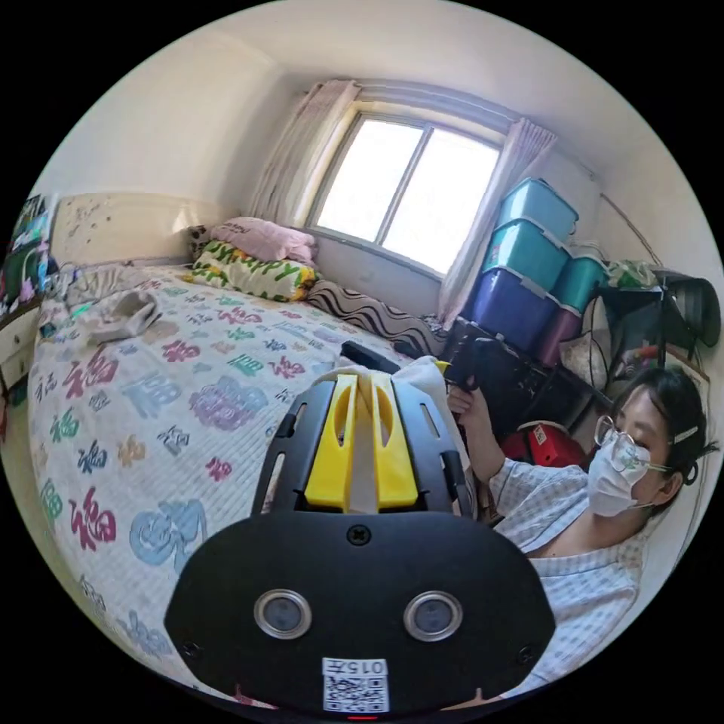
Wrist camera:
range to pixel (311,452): 0.07 meters
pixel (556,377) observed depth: 0.90 meters
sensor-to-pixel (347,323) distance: 1.55 meters
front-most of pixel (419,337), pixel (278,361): Pixel (278,361)
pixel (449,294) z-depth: 1.51 meters
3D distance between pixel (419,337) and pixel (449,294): 0.43 meters
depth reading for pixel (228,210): 1.67 meters
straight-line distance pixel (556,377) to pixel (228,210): 3.28 meters
